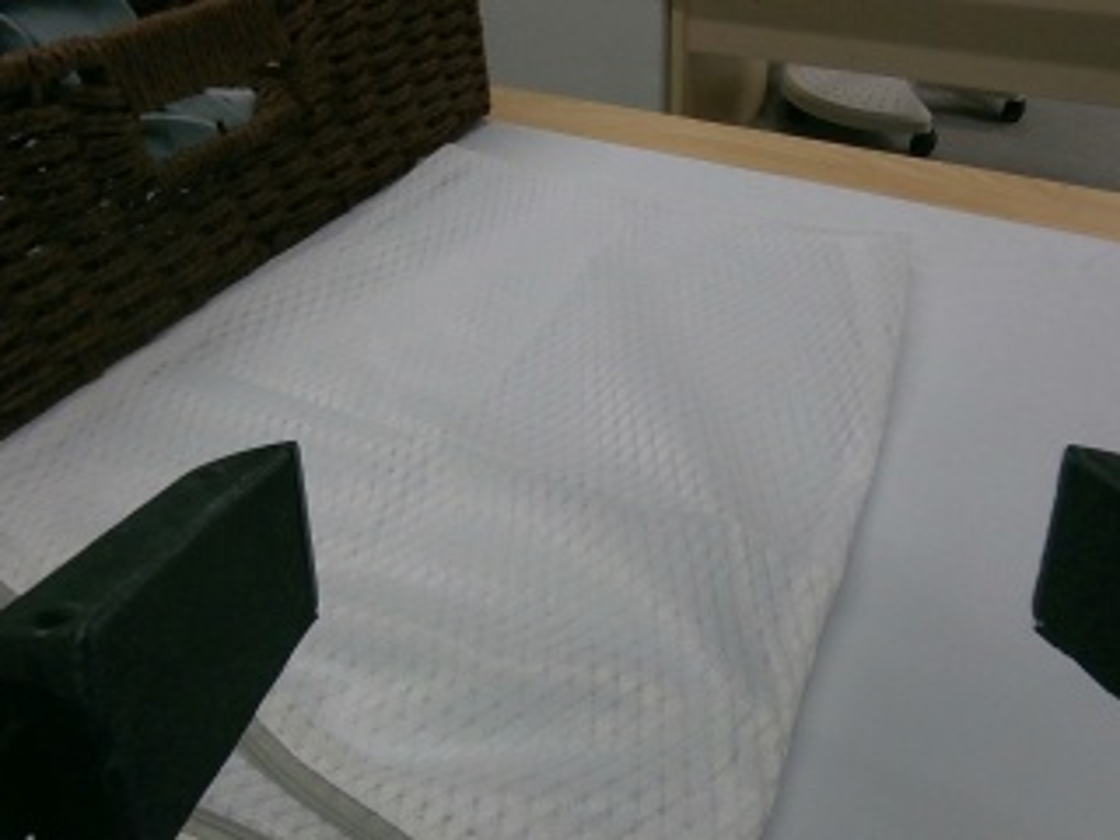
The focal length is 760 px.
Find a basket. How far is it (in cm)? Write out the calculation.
Position in the image: (75, 211)
Opposite edges: (35, 52), (201, 303)
Apparent size = √((201 - 35)² + (303 - 52)²) = 301 px
Actual size ≈ 11.0 cm
Distance from the camera = focal length · actual size / apparent size = 760 · 11.0 / 301 = 27.8 cm
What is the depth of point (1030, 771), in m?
0.18
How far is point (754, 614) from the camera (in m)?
0.22
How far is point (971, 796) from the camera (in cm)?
17.9
